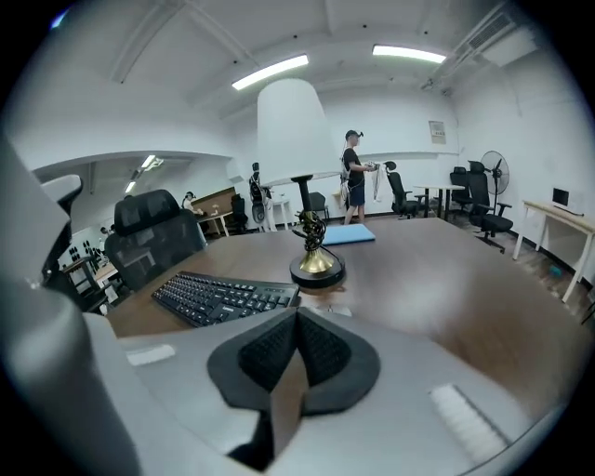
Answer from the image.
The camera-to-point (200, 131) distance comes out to 214.5 cm.
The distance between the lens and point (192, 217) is 74.3 cm.
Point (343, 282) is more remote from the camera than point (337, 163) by 7.5 cm.
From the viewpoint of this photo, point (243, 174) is 351.0 cm away.
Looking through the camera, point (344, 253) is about 38.4 cm away.
